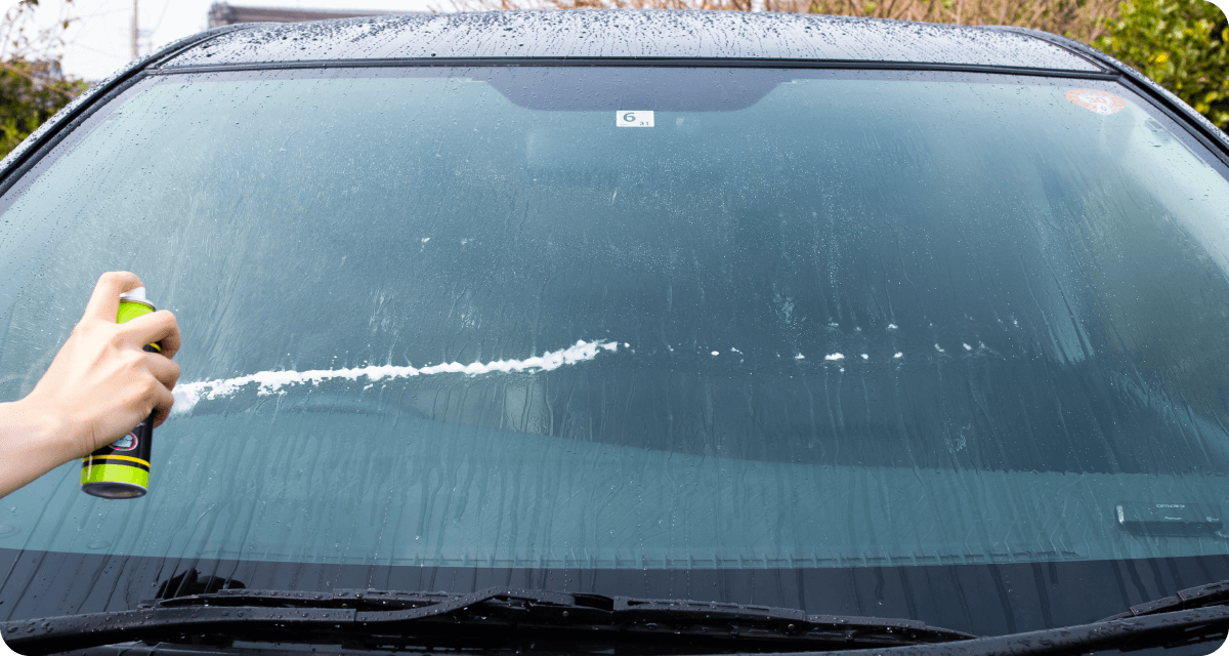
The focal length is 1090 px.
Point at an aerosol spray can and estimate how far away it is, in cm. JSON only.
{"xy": [135, 445], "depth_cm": 97.5}
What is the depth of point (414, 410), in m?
1.135
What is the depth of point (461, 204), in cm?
130.4
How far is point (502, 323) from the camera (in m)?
1.190
